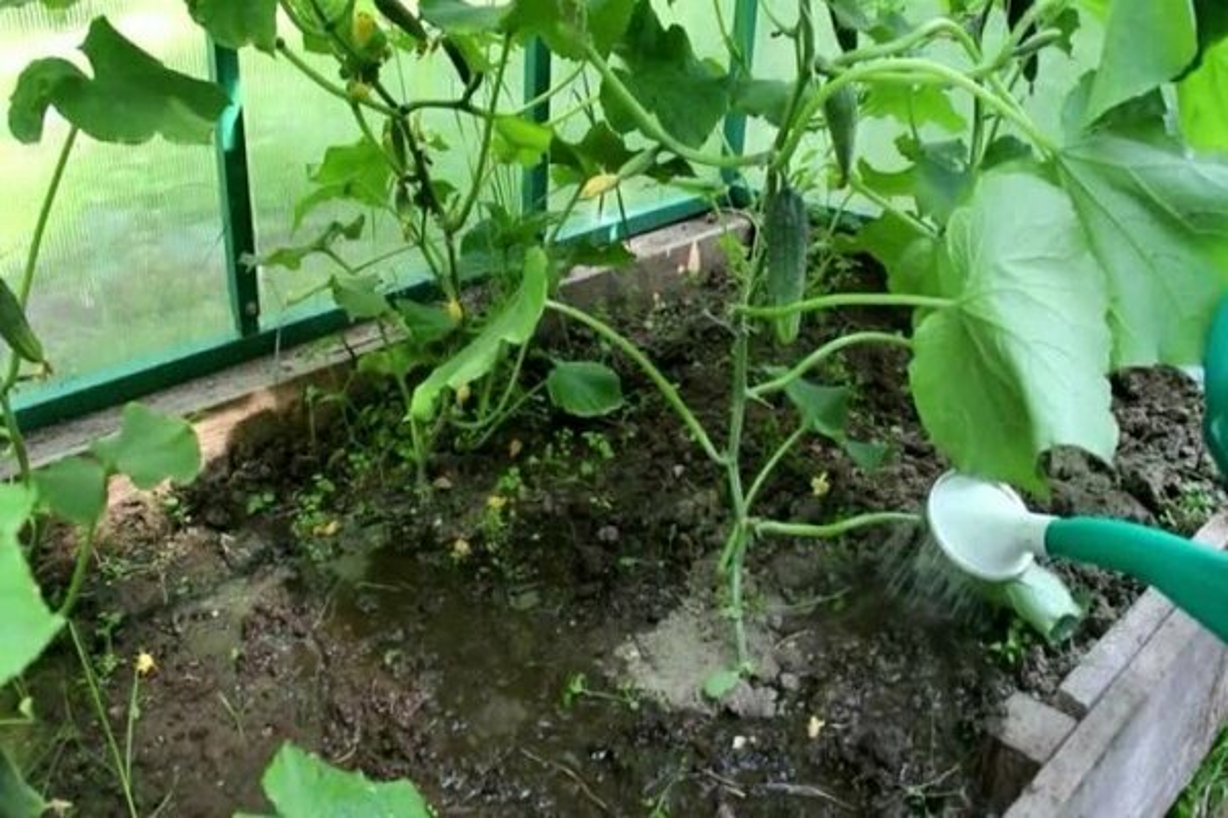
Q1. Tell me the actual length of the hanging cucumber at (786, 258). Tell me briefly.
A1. The longest visible dimension of the hanging cucumber at (786, 258) is 0.3 feet.

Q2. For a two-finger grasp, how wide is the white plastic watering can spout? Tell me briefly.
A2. To fit around the white plastic watering can spout, the fingers should spread 0.2 feet.

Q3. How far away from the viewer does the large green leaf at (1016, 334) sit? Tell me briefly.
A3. In this image, the depth of the large green leaf at (1016, 334) is roughly 3.9 feet.

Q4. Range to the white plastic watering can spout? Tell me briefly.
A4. The z-distance from the camera to the white plastic watering can spout is 4.9 feet.

